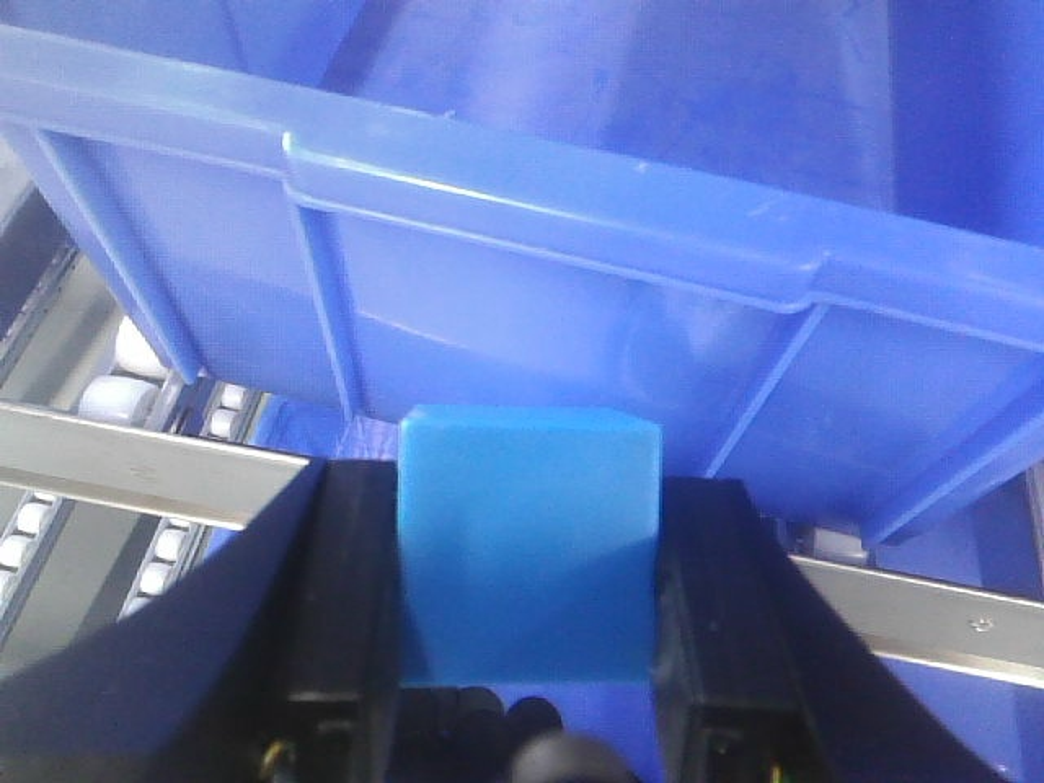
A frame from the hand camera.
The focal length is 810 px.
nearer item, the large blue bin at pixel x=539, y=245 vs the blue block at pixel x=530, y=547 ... The blue block
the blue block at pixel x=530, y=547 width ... 3.2 centimetres
